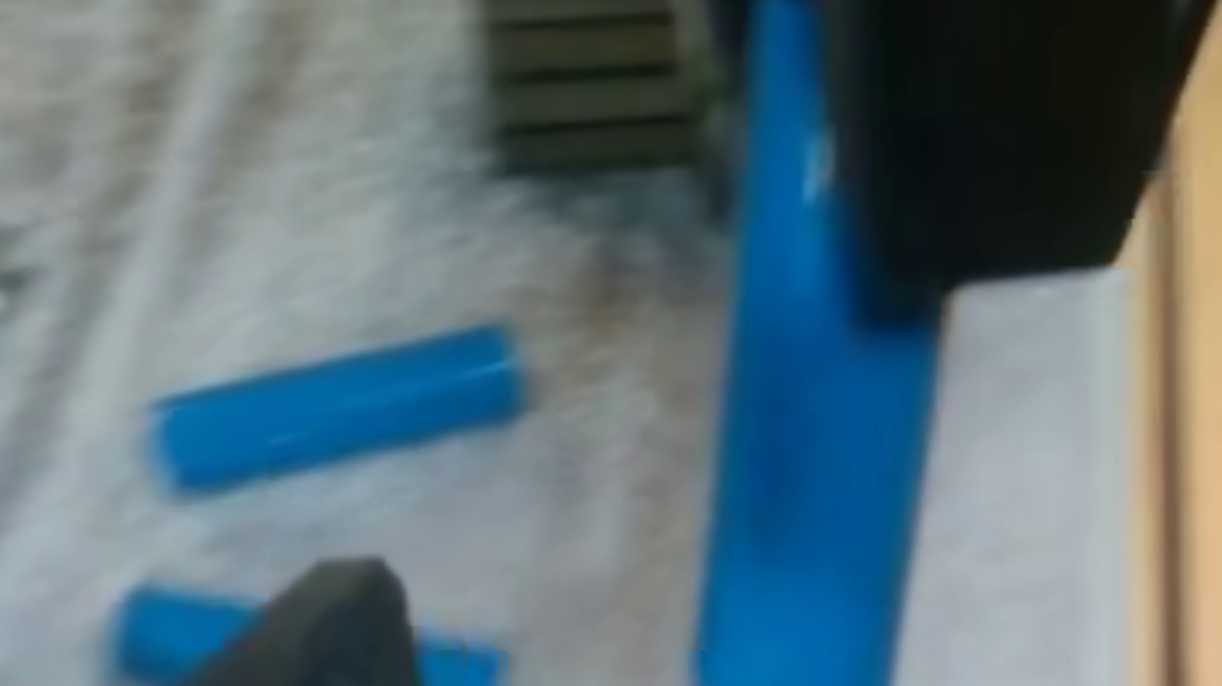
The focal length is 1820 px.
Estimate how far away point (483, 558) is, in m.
0.332
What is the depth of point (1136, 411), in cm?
36.2
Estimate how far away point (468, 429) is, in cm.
33.6
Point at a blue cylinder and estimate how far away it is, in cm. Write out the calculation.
Location: (414, 390)
Edge pixels: (156, 450), (515, 368)
Span in the image = sqrt((515 - 156)^2 + (450 - 368)^2) = 368 px
True span ≈ 6.2 cm
Depth = focal length * true span / span in the image = 1820 * 6.2 / 368 = 30.7 cm
